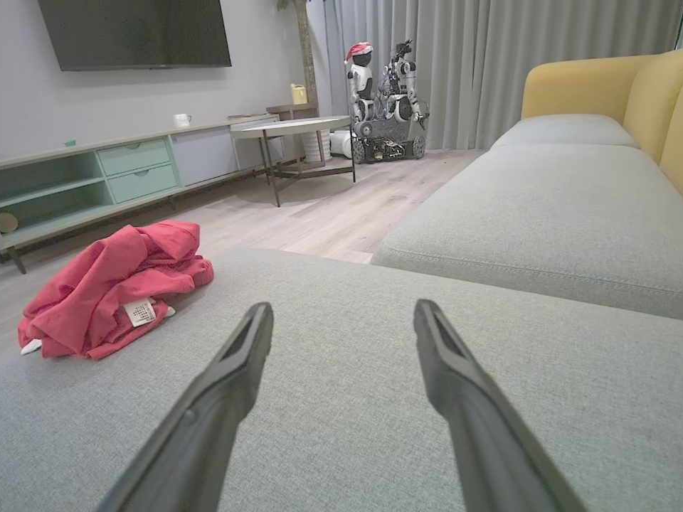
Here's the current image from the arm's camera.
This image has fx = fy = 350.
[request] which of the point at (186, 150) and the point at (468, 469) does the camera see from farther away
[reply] The point at (186, 150)
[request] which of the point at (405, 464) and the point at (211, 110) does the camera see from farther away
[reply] The point at (211, 110)
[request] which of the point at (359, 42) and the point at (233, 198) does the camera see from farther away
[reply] The point at (359, 42)
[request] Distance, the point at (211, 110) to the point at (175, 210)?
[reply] 2.9 feet
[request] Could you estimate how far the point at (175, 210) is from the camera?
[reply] 8.0 feet
